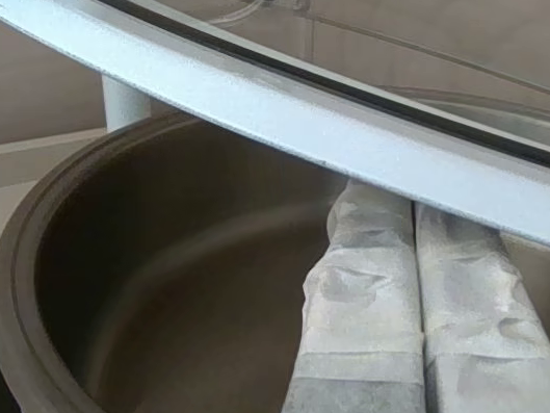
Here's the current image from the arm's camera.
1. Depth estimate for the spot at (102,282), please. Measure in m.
Around 0.316 m.
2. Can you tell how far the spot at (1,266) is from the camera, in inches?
Around 9.2 in.
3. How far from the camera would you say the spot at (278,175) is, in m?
Around 0.398 m.
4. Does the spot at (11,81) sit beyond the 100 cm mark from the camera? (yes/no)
No.
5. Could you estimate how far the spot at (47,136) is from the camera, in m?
Around 0.566 m.
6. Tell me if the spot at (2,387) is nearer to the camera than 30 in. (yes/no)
Yes.
